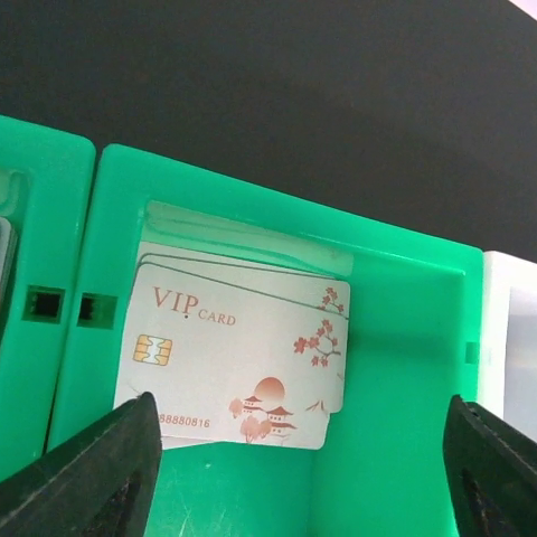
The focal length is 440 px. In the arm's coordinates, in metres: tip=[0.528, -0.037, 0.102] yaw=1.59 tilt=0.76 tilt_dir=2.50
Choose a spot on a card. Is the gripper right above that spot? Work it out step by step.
Card: pixel (217, 349)
Going straight down, the gripper lands at: (209, 388)
Offset right in the image: about 0.002 m
Offset up in the image: about 0.013 m
Image right, in the arm's axes = (cos(yaw), sin(yaw)) = (cos(1.59), sin(1.59)) = (-0.019, 1.000)
Image up, in the arm's axes = (-sin(yaw), cos(yaw)) = (-1.000, -0.019)
Move = offset right * image right + offset up * image up = 0.002 * (-0.019, 1.000) + 0.013 * (-1.000, -0.019) = (-0.013, 0.002) m
New position = tip + move = (0.528, -0.037) + (-0.013, 0.002) = (0.515, -0.035) m
Distance to move = sqrt((-0.013)^2 + 0.002^2) = 0.013 m
Lined up (within 0.02 m)? 0.013 < 0.02, so yes
